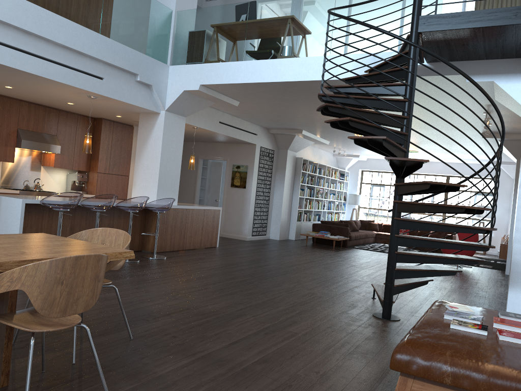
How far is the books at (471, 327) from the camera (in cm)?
304.2
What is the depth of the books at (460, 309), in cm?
360.6
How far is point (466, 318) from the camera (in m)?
3.282
